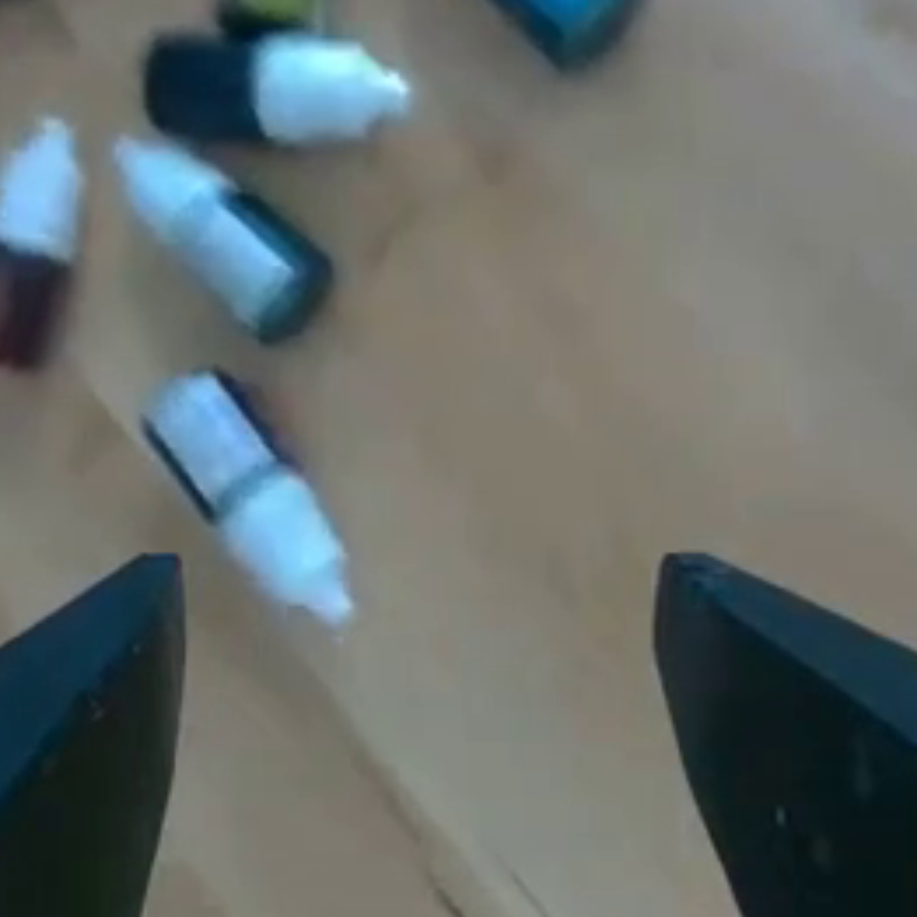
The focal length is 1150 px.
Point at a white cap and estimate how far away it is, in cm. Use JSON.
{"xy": [323, 92], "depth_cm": 19.0}
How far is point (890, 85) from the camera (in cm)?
17.2
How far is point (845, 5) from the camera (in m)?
0.175
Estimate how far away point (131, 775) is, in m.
0.086
